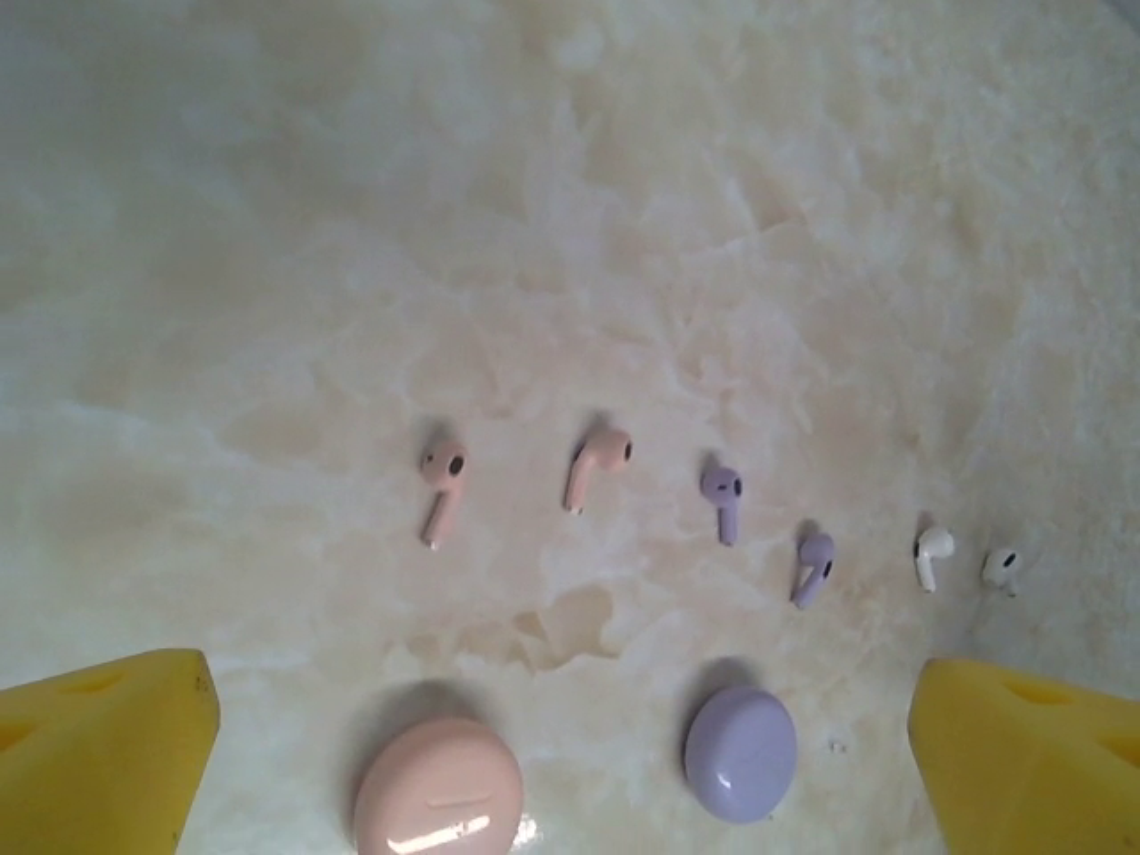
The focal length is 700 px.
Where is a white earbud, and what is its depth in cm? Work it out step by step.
Position in the image: (936, 542)
Opposite edges: (919, 579), (943, 528)
Span in pixels = sqrt((943 - 919)^2 + (579 - 528)^2) = 56 px
True span ≈ 2.8 cm
Distance = focal length * true span / span in pixels = 700 * 2.8 / 56 = 35.0 cm
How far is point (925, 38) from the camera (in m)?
0.375
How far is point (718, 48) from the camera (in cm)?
28.9
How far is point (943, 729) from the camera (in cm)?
8.5
